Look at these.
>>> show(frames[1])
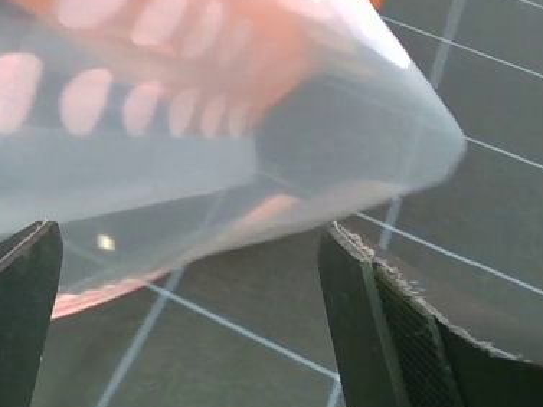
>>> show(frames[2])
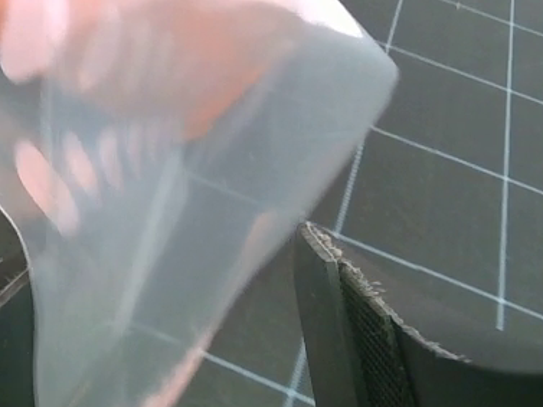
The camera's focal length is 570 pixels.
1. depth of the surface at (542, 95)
51.4 centimetres
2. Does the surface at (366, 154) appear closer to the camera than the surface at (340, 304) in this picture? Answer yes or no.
no
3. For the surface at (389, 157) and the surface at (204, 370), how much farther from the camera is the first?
12.6 centimetres
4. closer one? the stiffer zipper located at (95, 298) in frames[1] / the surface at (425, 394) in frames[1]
the surface at (425, 394) in frames[1]
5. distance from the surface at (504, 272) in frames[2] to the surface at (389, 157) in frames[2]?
10.7 centimetres
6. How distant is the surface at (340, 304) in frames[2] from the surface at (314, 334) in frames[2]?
2.5 centimetres
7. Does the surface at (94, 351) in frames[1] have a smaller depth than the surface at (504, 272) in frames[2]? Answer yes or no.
yes
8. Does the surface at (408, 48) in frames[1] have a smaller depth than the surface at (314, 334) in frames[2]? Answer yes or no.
no
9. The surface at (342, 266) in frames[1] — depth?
13.7 centimetres
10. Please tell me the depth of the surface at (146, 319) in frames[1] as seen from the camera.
30.3 centimetres
